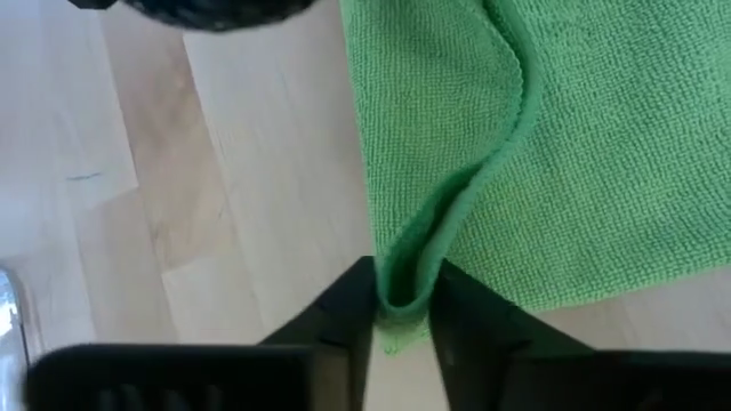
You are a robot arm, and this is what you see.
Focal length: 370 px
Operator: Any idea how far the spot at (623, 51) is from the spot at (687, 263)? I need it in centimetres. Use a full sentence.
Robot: The actual distance between the spot at (623, 51) and the spot at (687, 263) is close to 7.9 cm.
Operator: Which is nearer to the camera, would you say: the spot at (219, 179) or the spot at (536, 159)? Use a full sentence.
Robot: Of the spot at (219, 179) and the spot at (536, 159), the one in front from the camera's view is the spot at (536, 159).
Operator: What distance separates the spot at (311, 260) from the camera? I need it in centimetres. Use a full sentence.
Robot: From the lens, the spot at (311, 260) is about 16.9 cm away.
